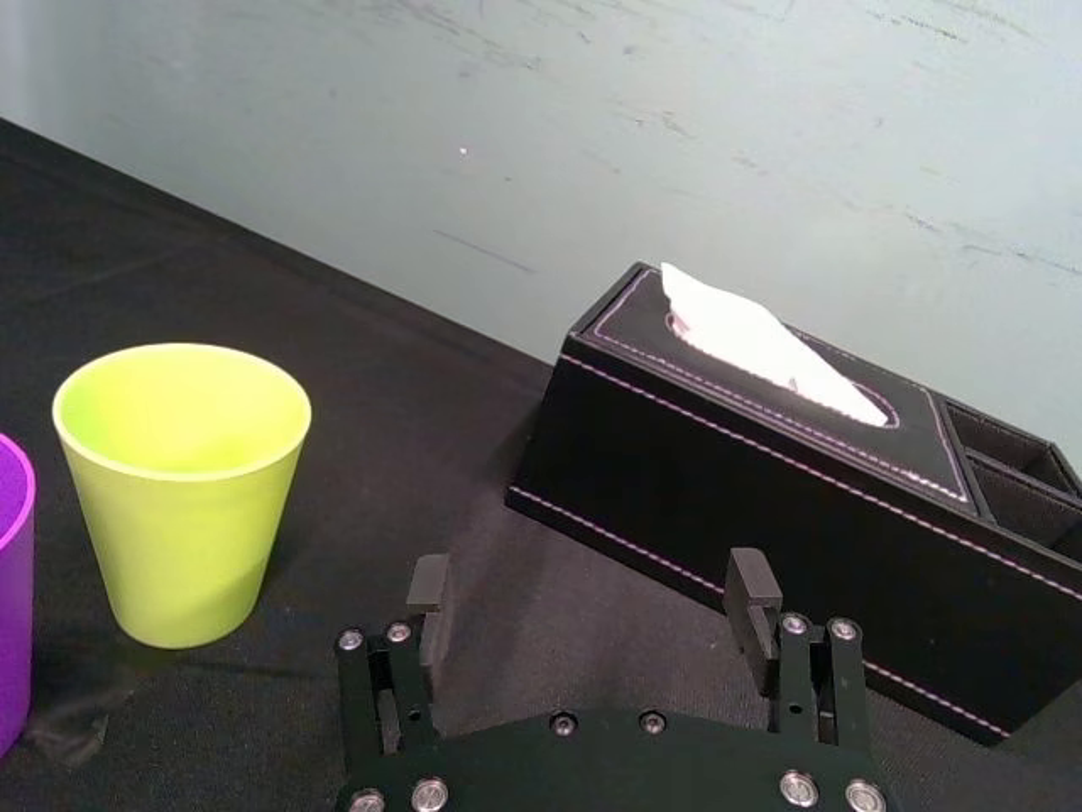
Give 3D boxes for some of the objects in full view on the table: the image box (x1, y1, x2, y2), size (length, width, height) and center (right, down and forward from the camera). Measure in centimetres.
yellow-green plastic cup: [52, 343, 311, 648], [6.3, 6.0, 8.4], [-10.8, 3.3, 20.5] cm

